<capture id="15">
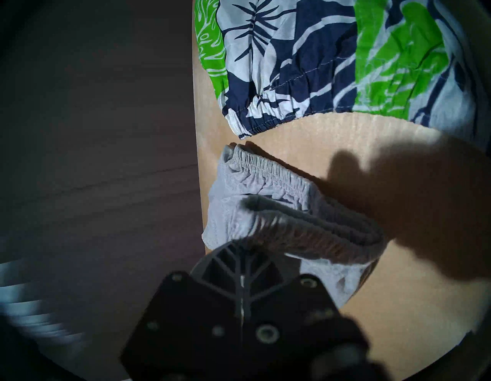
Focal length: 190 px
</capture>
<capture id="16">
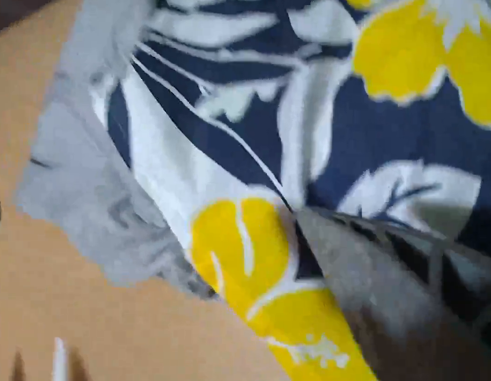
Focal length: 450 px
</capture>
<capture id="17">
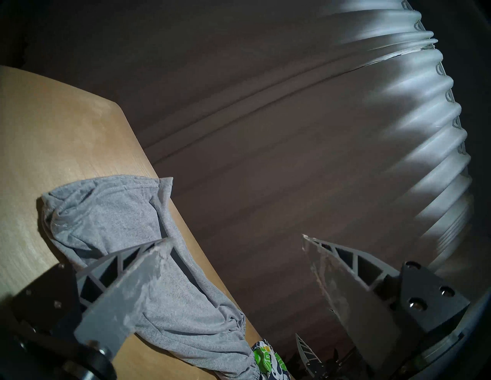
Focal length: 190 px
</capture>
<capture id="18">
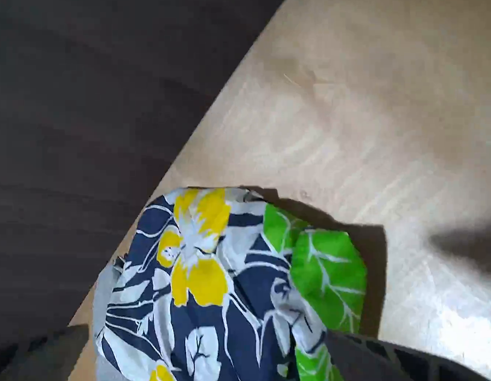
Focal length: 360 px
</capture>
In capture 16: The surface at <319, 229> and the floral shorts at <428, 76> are 11 cm apart.
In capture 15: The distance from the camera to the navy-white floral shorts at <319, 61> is 10 cm.
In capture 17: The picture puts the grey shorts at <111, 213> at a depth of 21 cm.
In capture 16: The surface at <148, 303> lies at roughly 33 cm from the camera.
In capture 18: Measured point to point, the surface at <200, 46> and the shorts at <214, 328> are 32 cm apart.
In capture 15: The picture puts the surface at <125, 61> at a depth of 62 cm.
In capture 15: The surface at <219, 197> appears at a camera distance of 34 cm.
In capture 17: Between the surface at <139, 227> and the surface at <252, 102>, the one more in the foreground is the surface at <139, 227>.
